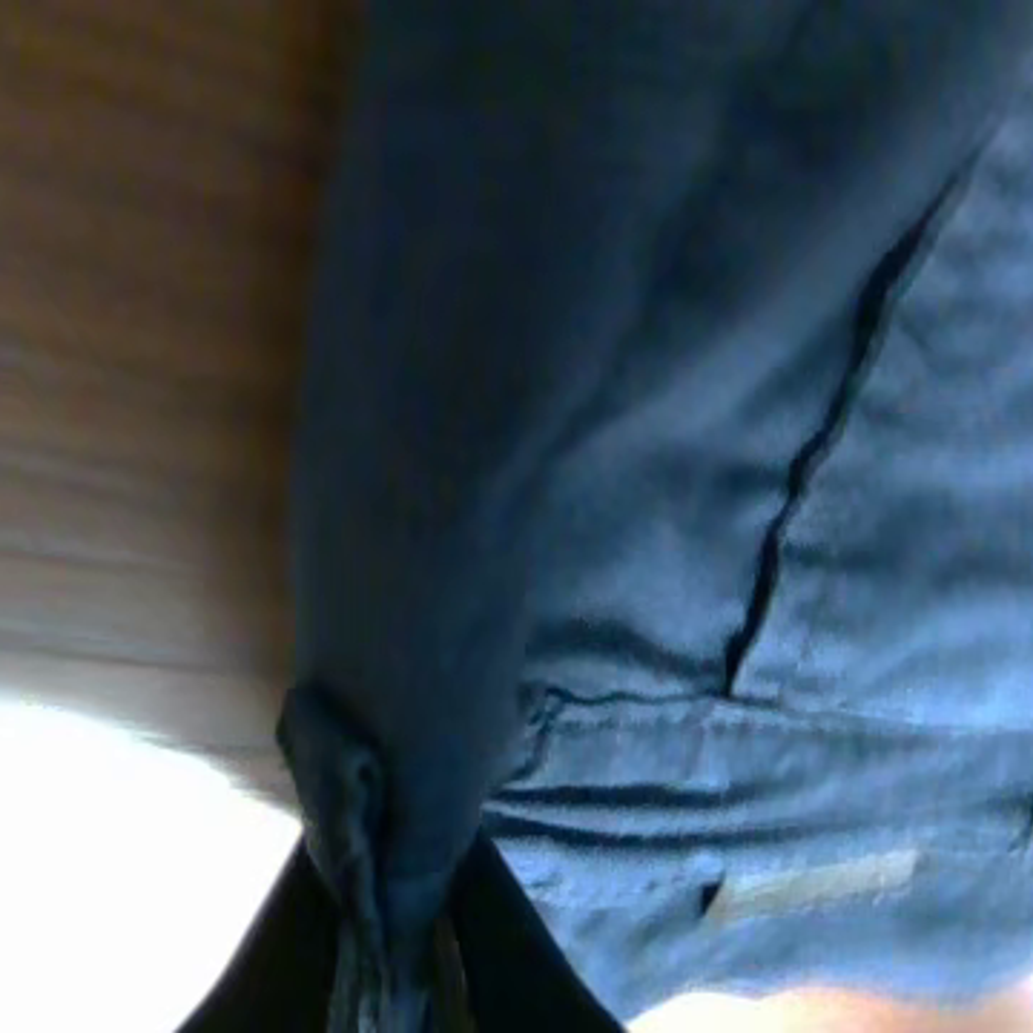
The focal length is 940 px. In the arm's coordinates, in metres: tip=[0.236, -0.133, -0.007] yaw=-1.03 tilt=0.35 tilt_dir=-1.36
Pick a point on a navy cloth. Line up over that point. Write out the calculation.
Navy cloth: at (799, 489)
Where the gripper would land: (366, 802)
Error right in the picture: about 0.046 m
Error up in the picture: about 0.032 m
Picture right, in the arm's axes = (cos(yaw), sin(yaw)) = (cos(-1.03), sin(-1.03)) = (0.515, -0.857)
Picture up, in the arm's axes = (-sin(yaw), cos(yaw)) = (0.857, 0.515)
Move = error right * picture right + error up * picture up = 0.046 * (0.515, -0.857) + 0.032 * (0.857, 0.515) = (0.051, -0.023) m
Goal = tip + move = (0.236, -0.133) + (0.051, -0.023) = (0.287, -0.156) m
Length of the move = sqrt(0.051^2 + (-0.023)^2) = 0.056 m
Lined up before the move (within 0.02 m)? 0.056 >= 0.02, so no
